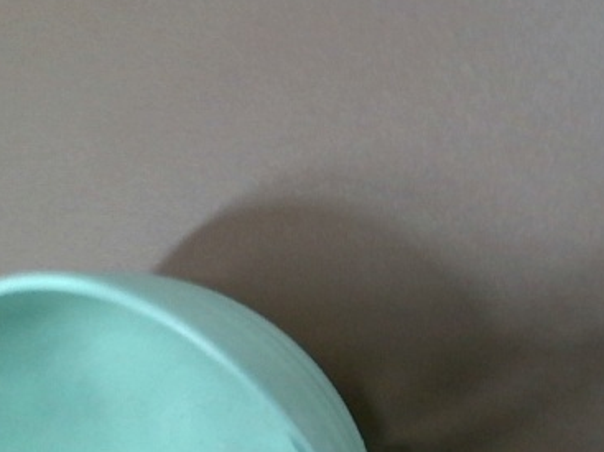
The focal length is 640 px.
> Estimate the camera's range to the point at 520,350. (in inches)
roughly 6.4 in
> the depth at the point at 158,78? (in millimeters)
roughly 197 mm
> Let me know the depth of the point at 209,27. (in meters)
roughly 0.189 m
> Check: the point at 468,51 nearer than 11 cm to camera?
no
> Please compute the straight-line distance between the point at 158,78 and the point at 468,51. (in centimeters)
roughly 9.1 cm
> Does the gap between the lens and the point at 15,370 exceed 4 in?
yes
